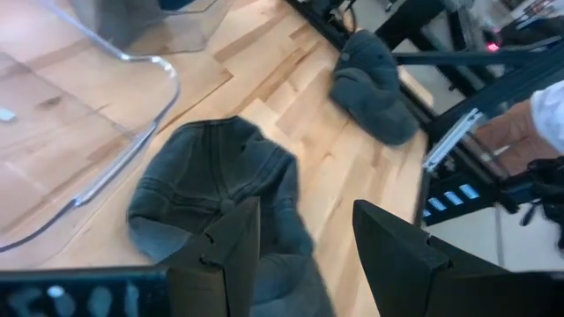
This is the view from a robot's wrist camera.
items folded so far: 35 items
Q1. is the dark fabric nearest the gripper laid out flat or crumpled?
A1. it's crumpled up on the wooden surface.

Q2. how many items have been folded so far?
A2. 35 items have been folded so far.

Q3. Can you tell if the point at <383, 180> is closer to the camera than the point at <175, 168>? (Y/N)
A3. N

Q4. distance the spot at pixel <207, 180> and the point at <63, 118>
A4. 151 mm

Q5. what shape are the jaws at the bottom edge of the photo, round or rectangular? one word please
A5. rectangular

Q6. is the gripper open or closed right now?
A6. it's open

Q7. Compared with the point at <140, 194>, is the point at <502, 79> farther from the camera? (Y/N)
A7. Y

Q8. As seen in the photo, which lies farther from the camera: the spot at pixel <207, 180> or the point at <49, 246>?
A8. the spot at pixel <207, 180>

